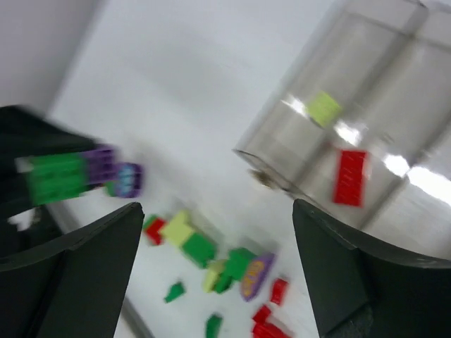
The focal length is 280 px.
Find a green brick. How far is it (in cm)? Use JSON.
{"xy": [198, 248], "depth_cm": 38.6}
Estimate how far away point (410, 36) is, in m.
0.315
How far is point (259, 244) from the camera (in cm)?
38.1
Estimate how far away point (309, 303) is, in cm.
34.1
